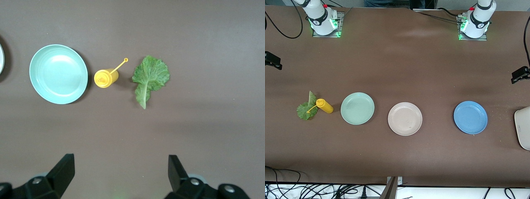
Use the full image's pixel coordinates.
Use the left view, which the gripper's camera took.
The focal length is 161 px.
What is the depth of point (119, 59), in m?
0.54
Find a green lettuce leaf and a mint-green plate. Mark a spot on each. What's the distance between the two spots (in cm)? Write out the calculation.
Green lettuce leaf: at (149, 79), depth: about 53.2 cm
Mint-green plate: at (58, 73), depth: about 55.2 cm
Offset across the image: about 31.2 cm
Depth offset = 55.2 - 53.2 = 2.0 cm
Straight-line distance = sqrt(offset across the image^2 + depth offset^2) = sqrt(31.2^2 + 2.0^2) = 31.3 cm
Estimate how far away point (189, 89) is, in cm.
55.7
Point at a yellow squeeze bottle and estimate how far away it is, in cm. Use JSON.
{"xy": [106, 77], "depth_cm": 40.4}
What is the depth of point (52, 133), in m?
0.61
